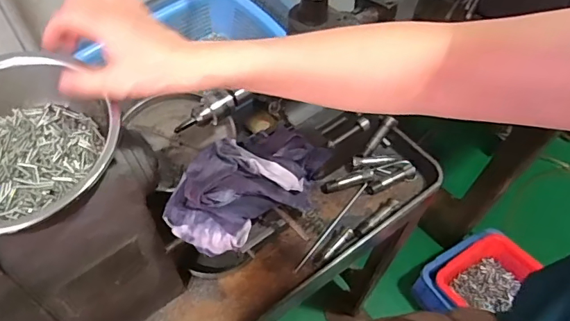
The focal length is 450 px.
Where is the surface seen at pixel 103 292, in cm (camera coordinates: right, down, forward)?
(-21.1, 15.3, 49.3)

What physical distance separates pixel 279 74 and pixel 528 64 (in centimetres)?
16.9

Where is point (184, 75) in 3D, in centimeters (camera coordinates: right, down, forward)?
(-8.1, -6.6, 35.7)

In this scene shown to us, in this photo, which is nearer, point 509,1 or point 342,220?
point 342,220

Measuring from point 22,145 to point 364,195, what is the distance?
1.666ft

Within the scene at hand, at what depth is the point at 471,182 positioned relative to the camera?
1.218 m

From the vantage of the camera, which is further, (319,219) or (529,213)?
(529,213)

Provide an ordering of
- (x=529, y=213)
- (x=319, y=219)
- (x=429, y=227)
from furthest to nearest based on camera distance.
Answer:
1. (x=529, y=213)
2. (x=429, y=227)
3. (x=319, y=219)

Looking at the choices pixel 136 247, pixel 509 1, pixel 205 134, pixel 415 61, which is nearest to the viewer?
pixel 415 61

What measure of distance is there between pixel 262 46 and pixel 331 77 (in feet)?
0.197

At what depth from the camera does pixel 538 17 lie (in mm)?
334

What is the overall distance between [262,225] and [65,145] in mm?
224

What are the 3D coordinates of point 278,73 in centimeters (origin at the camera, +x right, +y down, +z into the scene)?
(-0.7, -6.8, 37.0)

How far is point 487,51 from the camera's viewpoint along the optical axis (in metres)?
0.338

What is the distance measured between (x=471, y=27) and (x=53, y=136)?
14.31 inches

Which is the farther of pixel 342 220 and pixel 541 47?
pixel 342 220

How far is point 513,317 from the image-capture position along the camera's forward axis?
410 mm

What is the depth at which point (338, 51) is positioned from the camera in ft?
1.224

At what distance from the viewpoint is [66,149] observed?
39.9 centimetres

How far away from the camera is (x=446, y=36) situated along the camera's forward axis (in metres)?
0.366

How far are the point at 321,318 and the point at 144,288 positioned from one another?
82.5 centimetres

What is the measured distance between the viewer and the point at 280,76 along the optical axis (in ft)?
1.226

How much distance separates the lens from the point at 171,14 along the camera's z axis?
2.615ft
